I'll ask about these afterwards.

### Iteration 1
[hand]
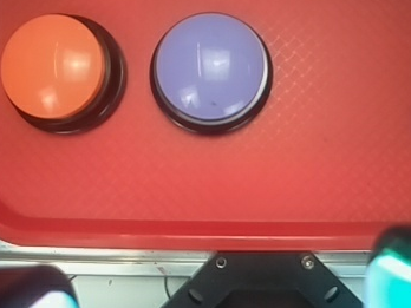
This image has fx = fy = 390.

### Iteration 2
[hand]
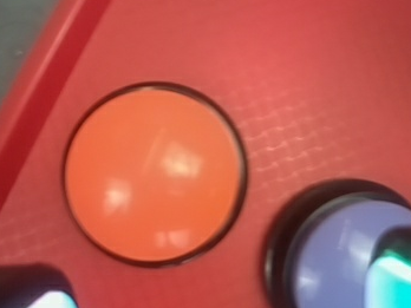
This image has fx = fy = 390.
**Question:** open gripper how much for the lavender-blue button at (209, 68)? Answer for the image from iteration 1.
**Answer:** It's about 0.080 m across.

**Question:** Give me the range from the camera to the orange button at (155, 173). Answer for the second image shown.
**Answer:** 0.156 m or so.

